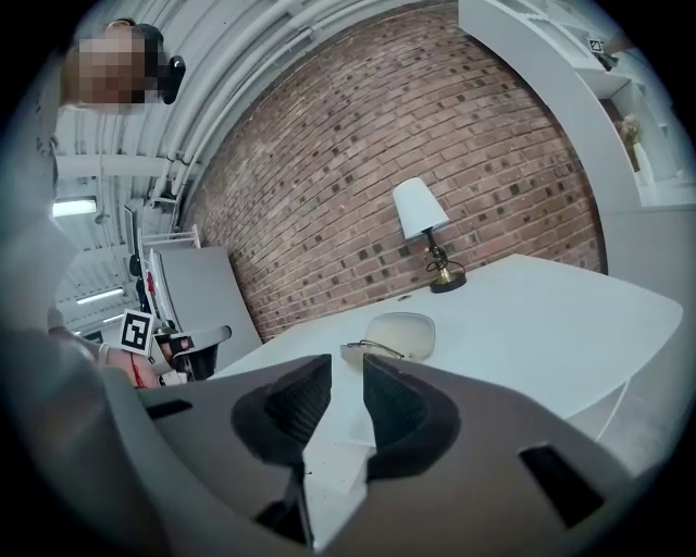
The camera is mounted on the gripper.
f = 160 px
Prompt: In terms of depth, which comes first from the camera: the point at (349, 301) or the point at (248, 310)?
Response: The point at (349, 301).

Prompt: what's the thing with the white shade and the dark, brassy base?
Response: a table lamp

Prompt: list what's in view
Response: A white table with a lamp and glasses on it, a brick wall, white shelving with a plant, a black-and-white square marker, ceiling pipes and lights, a person with a blurred face, and the gripper jaws.

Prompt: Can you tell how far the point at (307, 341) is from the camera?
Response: About 60.0 cm.

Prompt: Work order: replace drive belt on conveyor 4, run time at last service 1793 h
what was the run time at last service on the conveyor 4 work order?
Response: 1793 h

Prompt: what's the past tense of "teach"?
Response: taught

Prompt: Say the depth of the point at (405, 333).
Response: About 24.9 cm.

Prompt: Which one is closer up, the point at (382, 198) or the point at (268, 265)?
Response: The point at (382, 198).

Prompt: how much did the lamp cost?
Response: can't tell from the photo

